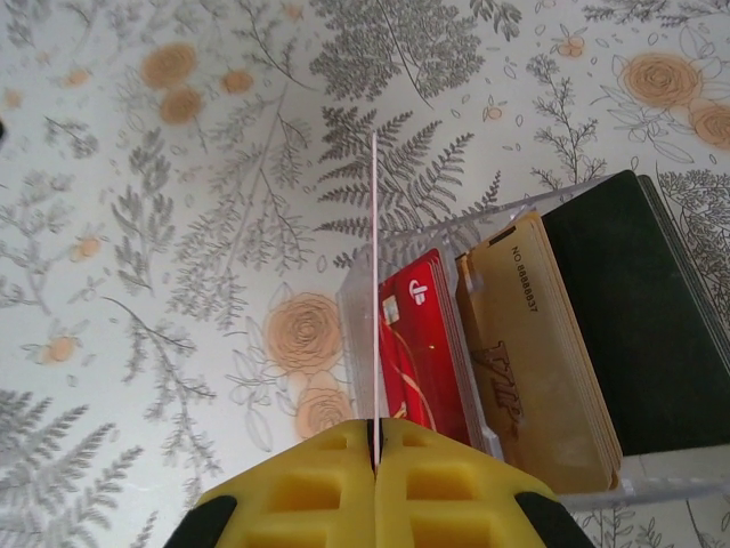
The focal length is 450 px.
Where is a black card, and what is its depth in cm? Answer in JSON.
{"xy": [639, 331], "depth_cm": 13.8}
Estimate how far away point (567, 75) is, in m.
0.255
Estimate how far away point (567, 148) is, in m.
0.236
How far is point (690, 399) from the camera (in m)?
0.126
